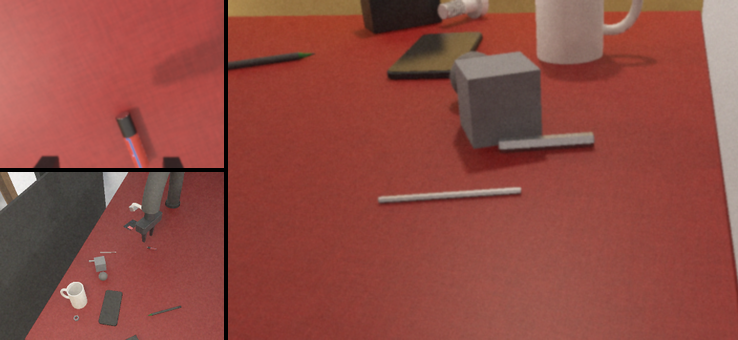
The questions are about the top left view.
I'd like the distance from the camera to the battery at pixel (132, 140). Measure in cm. Roughly 20.5 cm
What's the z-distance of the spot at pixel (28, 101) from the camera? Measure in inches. Roughly 8.2 in
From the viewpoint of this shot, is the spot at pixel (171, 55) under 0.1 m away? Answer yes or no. No
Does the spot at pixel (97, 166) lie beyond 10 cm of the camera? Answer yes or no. Yes
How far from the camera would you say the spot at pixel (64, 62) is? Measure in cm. Roughly 19.9 cm
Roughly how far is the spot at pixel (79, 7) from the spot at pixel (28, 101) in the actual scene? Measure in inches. Roughly 2.8 in
